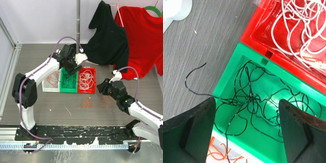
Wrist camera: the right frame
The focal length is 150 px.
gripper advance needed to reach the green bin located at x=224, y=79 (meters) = 0.03
